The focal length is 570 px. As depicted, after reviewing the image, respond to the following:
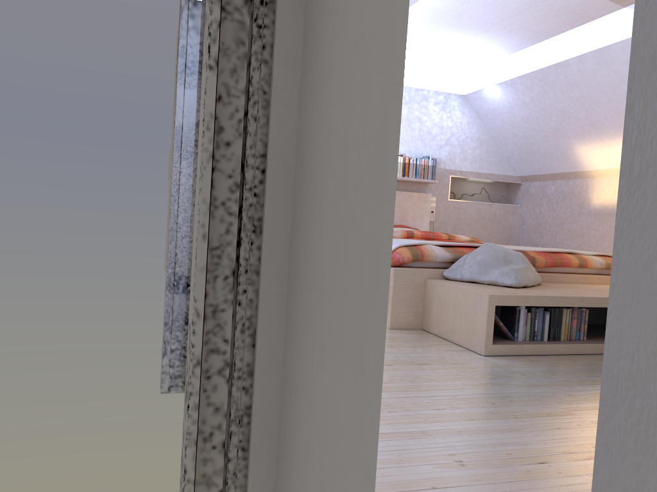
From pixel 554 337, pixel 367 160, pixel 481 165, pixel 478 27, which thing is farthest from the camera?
pixel 481 165

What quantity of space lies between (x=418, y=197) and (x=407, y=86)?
1289 mm

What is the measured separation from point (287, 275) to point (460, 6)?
4.13 meters

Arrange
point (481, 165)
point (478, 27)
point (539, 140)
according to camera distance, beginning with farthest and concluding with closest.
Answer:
point (481, 165) → point (539, 140) → point (478, 27)

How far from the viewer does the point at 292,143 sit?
1055 millimetres

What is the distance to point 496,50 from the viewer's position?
18.4 feet

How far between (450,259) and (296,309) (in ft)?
8.66

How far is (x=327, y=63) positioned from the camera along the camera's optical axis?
897 millimetres

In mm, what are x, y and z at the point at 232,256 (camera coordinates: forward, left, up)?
(1059, 179, -20)

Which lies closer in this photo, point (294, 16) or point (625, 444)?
point (625, 444)

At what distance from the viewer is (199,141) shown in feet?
3.36

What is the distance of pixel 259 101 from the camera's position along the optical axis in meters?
1.06

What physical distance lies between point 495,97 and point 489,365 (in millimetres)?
4488

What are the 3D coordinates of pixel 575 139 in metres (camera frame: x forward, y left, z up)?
(5.81, -2.53, 1.08)

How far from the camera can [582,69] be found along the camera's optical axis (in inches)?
200

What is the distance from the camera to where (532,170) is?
6.76 m

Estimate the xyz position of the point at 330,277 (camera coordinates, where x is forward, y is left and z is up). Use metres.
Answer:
(0.84, 0.00, -0.05)

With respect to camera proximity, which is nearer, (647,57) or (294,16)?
(647,57)

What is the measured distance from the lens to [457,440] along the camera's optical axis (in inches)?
65.3

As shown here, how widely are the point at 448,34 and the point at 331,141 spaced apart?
15.8ft

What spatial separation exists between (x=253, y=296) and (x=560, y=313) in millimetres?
2385

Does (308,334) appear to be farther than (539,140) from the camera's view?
No

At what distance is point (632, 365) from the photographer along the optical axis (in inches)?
29.4
